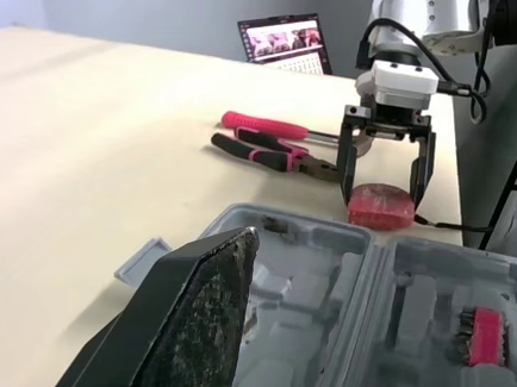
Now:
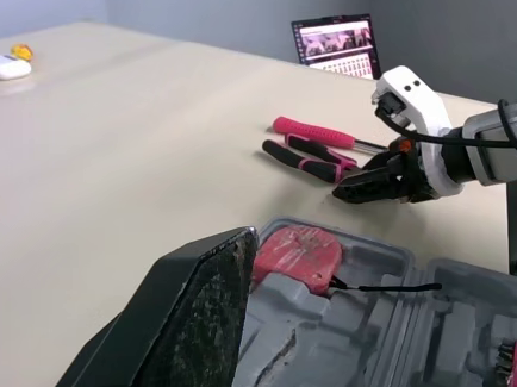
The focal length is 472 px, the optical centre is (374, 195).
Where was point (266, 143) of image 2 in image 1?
[215, 136]
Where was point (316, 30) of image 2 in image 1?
[263, 30]
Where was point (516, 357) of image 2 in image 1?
[476, 323]
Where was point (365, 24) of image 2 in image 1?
[313, 23]
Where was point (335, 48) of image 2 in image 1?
[284, 48]
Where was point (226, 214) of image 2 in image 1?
[178, 206]
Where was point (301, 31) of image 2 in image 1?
[249, 31]
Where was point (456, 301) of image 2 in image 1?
[417, 275]
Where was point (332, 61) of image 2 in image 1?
[282, 61]
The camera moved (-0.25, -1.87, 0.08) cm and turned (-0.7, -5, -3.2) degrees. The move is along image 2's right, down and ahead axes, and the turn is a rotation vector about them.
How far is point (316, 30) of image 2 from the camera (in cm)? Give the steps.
In image 1: (263, 30)
Lens distortion: small
Corrected for the turn = (263, 30) rotated by (0.7, 5, 3.2) degrees = (315, 21)
Parallax in y = 21 − 30 = -9 px, too small to triangulate
Estimated depth ≈ 100.8 cm
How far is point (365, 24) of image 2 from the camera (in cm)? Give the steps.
In image 1: (313, 23)
Lens distortion: small
Corrected for the turn = (313, 23) rotated by (0.7, 5, 3.2) degrees = (364, 16)
Parallax in y = 16 − 24 = -8 px, too small to triangulate
Estimated depth ≈ 111.8 cm
